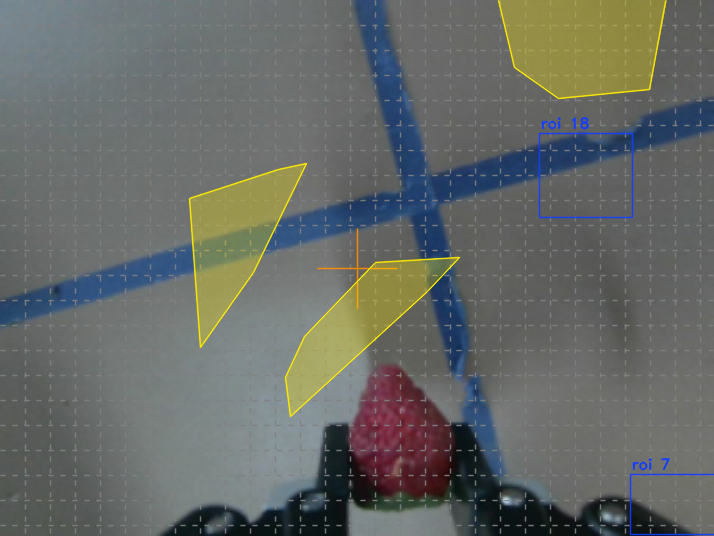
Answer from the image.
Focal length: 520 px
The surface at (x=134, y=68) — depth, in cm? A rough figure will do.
17 centimetres
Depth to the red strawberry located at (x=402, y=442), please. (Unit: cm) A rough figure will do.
14 centimetres
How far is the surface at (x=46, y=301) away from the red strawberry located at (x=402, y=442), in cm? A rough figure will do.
14 centimetres
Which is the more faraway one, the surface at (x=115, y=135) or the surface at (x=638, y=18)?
The surface at (x=115, y=135)
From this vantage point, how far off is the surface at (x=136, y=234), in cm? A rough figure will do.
18 centimetres
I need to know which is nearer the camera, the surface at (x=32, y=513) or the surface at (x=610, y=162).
The surface at (x=610, y=162)
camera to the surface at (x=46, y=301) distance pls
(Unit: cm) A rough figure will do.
19 centimetres
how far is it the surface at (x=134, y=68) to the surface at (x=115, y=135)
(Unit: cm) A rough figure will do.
2 centimetres
